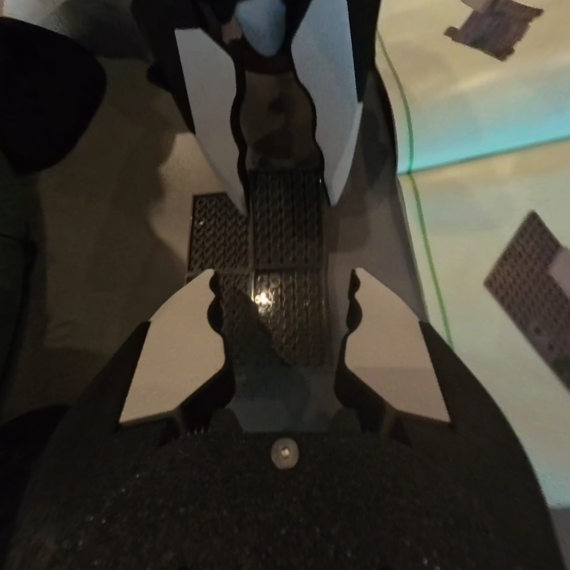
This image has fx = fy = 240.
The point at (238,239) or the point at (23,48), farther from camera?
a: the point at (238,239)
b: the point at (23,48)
b
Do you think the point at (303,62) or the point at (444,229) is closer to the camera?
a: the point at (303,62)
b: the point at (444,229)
a
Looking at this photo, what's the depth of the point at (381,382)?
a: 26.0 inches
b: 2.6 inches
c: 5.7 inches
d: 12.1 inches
b
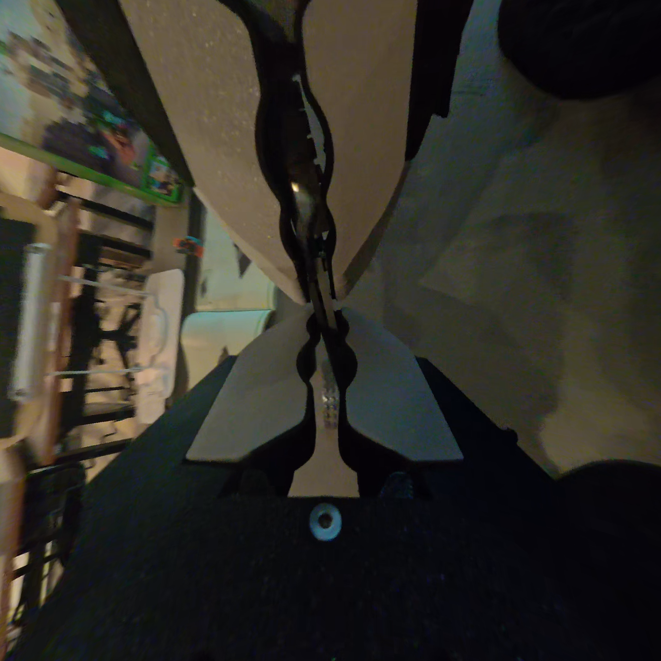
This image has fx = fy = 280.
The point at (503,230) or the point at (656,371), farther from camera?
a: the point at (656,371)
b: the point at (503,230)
b
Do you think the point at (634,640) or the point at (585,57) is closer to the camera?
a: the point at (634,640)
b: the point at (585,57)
a
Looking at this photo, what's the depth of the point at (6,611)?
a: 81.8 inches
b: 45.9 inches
b
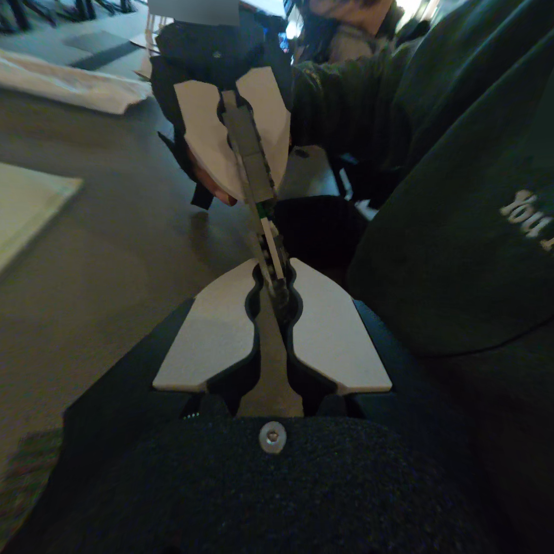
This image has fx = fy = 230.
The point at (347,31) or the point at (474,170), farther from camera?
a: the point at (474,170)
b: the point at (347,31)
b
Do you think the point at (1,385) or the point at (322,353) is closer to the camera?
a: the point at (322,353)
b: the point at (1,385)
a
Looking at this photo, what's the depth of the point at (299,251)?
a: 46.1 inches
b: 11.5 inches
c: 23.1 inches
b
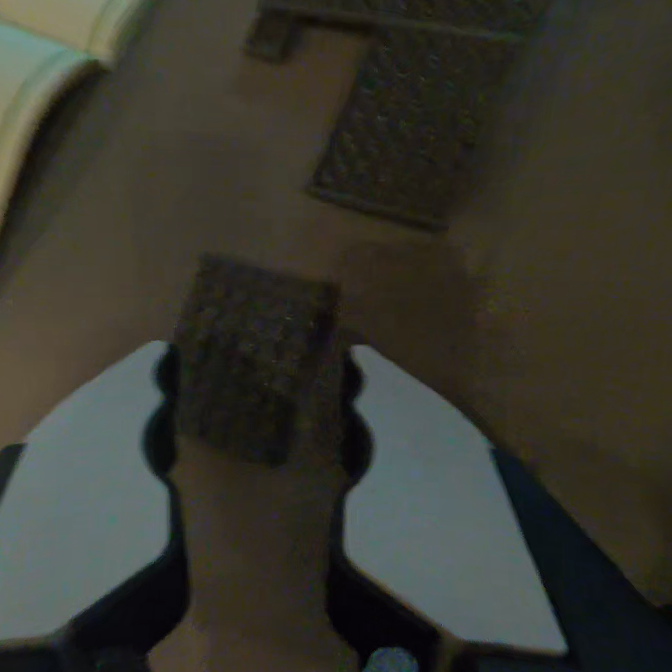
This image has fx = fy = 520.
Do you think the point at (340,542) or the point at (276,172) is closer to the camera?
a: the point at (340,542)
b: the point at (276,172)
a
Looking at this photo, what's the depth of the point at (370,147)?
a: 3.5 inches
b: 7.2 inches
b
